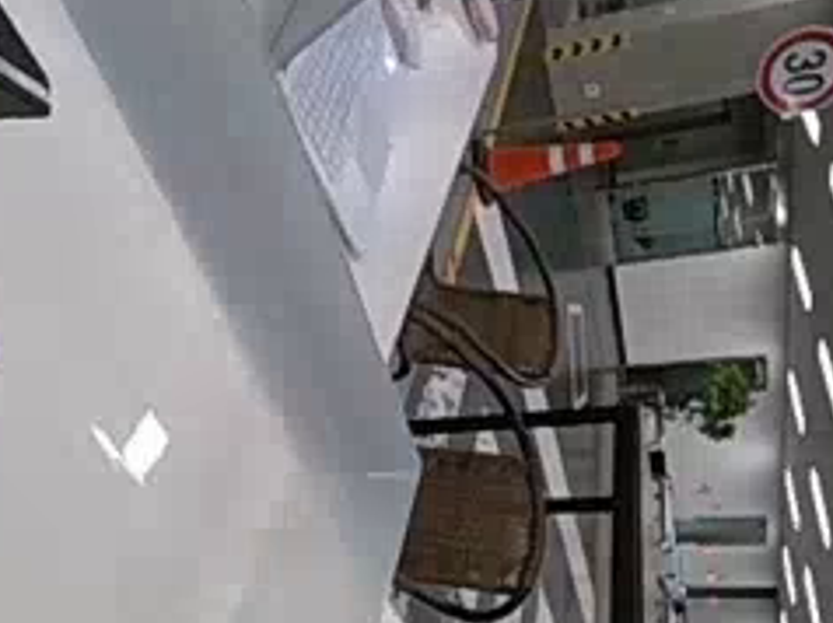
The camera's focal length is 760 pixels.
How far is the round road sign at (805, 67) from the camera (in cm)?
408.1
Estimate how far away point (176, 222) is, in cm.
40.5
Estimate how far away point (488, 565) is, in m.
1.55
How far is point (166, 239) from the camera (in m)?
0.40
